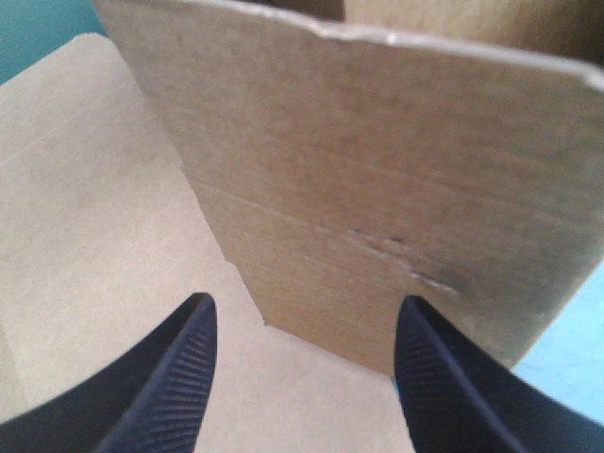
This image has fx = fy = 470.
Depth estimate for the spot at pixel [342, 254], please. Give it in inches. About 5.1 in
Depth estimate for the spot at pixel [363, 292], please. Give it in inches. About 5.8 in
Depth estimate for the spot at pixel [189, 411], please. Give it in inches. About 3.9 in
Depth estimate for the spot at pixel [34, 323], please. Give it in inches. About 11.6 in
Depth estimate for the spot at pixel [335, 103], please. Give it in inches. About 3.2 in
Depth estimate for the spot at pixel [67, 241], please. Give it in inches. About 12.5 in
